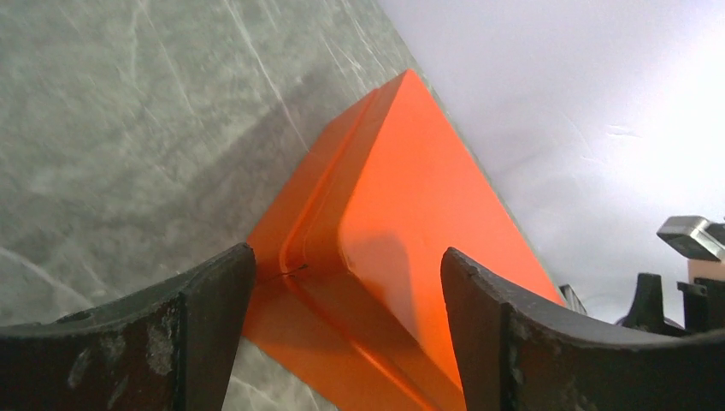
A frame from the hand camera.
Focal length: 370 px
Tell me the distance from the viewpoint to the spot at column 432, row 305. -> Its depth is about 15.4 cm.
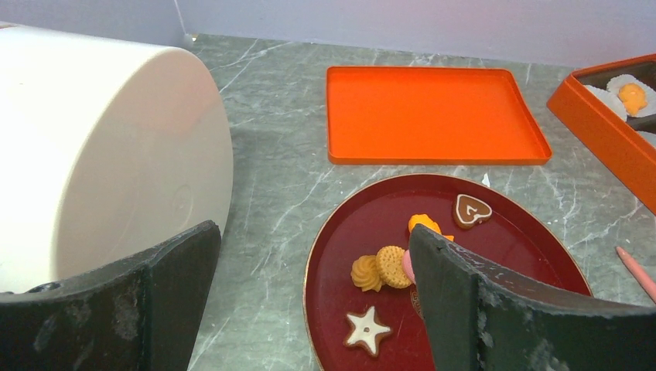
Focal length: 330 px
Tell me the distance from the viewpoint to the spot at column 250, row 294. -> Its depth is about 36.3 cm.
